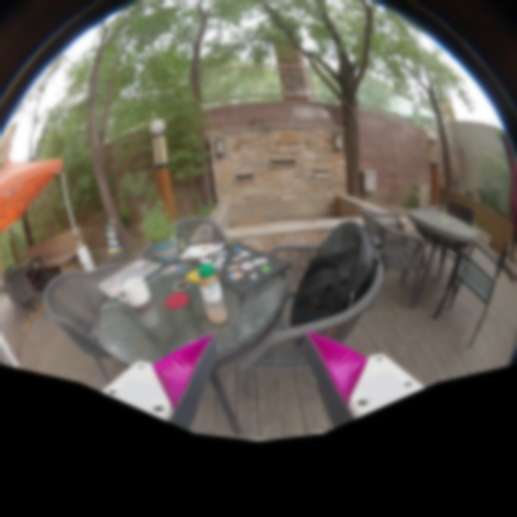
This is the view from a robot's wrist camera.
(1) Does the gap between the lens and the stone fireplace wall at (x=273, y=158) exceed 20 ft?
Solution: No
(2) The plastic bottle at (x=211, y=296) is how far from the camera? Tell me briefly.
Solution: Somewhere near 1.6 ft.
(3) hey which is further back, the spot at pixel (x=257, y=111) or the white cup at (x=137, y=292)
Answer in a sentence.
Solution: The farther one is the spot at pixel (x=257, y=111).
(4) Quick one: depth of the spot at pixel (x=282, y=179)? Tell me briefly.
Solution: Depth: 11.6 ft.
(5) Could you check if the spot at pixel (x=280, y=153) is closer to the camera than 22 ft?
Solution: Yes
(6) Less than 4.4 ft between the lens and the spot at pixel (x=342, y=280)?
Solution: Yes
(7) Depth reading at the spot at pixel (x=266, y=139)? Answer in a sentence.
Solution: The spot at pixel (x=266, y=139) sits about 10.4 ft away.
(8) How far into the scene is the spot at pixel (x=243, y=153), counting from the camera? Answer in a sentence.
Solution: Its depth is about 10.7 ft.
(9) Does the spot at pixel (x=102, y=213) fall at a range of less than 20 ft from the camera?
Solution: Yes
